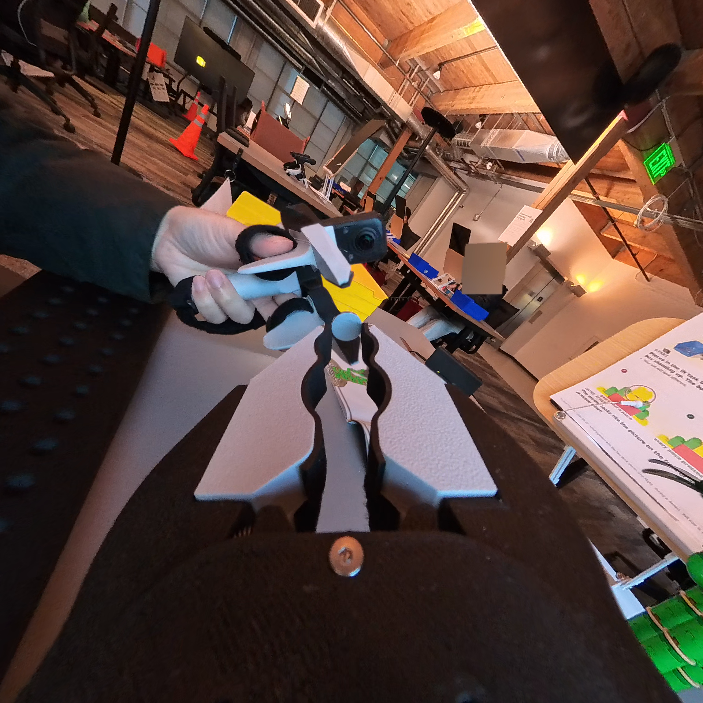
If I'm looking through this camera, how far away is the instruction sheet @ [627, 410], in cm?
The depth is 39.7 centimetres.

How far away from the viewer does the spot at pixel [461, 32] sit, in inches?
The depth is 138.1 inches.

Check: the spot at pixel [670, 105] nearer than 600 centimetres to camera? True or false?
True

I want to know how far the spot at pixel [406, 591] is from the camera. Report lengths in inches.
Estimated at 1.8 inches.

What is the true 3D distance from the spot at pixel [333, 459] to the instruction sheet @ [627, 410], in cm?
Roughly 40.3 centimetres in a straight line.

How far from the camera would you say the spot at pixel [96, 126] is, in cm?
Roughly 293.5 centimetres from the viewpoint.

